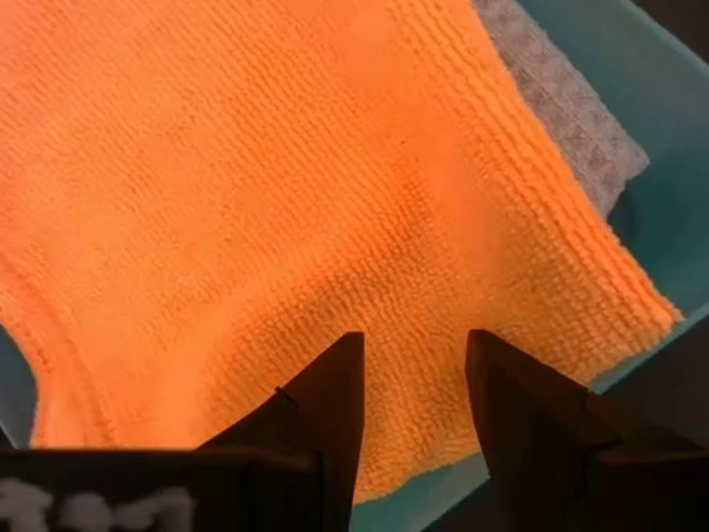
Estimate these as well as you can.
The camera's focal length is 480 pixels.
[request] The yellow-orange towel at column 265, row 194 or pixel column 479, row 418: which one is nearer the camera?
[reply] pixel column 479, row 418
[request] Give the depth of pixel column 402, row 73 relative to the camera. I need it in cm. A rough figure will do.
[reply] 10 cm
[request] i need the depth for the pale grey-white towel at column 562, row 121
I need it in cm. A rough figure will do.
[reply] 12 cm
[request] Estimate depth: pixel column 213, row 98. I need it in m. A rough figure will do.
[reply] 0.12 m
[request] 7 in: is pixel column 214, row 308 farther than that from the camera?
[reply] no
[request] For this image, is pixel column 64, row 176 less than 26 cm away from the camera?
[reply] yes
